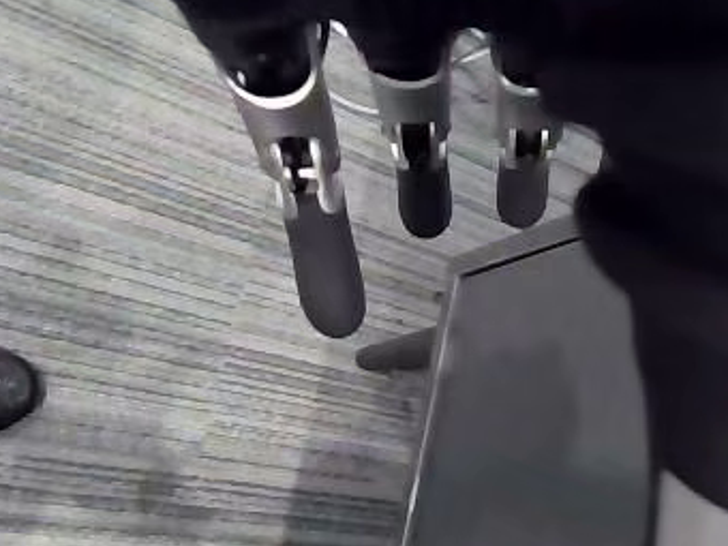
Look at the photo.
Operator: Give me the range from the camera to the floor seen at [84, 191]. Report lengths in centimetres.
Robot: around 59.8 centimeters
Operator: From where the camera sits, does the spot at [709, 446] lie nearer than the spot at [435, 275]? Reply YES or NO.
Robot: YES
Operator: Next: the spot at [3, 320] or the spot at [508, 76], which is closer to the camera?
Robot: the spot at [508, 76]
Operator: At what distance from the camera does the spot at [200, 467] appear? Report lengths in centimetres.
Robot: around 60.0 centimeters
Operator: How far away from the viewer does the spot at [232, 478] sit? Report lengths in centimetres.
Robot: around 60.8 centimeters
